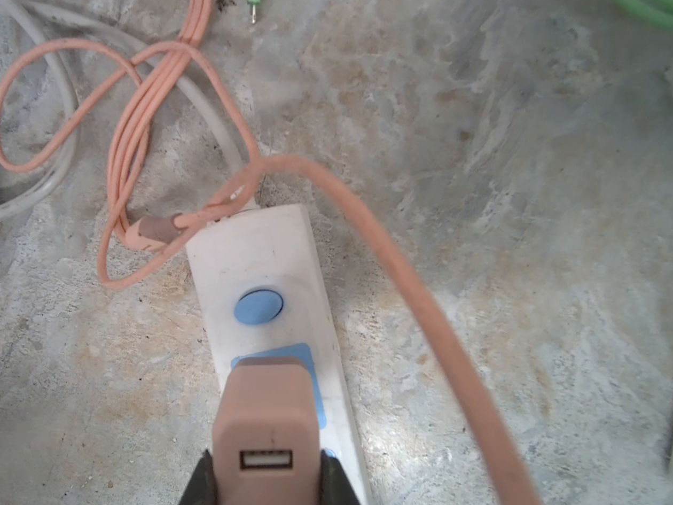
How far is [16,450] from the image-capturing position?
0.575 ft

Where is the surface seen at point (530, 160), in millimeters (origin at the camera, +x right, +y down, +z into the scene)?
(81, -36, 174)

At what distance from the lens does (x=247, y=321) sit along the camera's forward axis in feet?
0.507

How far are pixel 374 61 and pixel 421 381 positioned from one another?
0.455ft

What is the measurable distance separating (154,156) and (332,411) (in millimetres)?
143

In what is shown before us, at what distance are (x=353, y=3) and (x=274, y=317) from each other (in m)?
0.136

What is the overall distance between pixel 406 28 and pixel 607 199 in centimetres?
10.9

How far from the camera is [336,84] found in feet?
0.561

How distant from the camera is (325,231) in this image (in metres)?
0.173

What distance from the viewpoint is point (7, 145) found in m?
0.169

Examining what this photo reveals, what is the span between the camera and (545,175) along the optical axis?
174 millimetres

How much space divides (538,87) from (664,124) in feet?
0.163

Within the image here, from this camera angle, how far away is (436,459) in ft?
0.585

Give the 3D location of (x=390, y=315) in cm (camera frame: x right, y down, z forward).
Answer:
(2.4, 2.8, 17.5)

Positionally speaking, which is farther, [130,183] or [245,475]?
[130,183]

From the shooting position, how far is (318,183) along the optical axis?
17.2 cm

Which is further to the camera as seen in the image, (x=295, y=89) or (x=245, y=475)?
(x=295, y=89)

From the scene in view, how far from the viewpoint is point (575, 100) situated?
0.568 feet

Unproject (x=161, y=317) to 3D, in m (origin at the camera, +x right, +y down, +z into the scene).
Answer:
(-0.091, 0.032, 0.173)

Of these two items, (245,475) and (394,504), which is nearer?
(245,475)

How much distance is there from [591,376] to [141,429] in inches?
8.58
